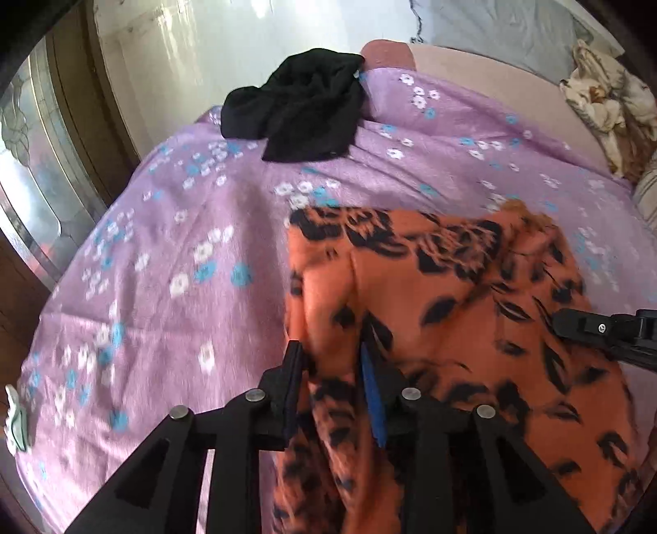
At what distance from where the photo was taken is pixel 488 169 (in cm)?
29.2

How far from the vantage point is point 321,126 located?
0.333 m

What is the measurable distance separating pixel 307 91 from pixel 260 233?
13.99 inches

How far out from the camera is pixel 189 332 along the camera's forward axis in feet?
0.550

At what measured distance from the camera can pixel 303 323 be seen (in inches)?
4.88

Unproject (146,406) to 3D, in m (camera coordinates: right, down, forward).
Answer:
(-0.128, 0.088, 0.128)

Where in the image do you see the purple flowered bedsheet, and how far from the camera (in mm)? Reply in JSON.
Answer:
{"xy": [164, 267], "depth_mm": 218}

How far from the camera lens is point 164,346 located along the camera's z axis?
16.0cm

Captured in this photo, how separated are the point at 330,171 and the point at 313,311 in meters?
0.231

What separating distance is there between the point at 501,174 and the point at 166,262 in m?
0.455

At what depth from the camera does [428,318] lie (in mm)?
116

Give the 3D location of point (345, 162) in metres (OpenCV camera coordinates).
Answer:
(0.024, -0.156, 0.301)

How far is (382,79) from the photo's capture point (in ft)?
1.156

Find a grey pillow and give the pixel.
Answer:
(492, 29)

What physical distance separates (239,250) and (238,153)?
0.821 feet

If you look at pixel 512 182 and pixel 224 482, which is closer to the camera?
pixel 224 482

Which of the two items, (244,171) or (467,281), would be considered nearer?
(467,281)

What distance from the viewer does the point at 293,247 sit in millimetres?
150

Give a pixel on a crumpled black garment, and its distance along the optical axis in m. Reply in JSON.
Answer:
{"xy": [299, 115], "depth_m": 0.319}
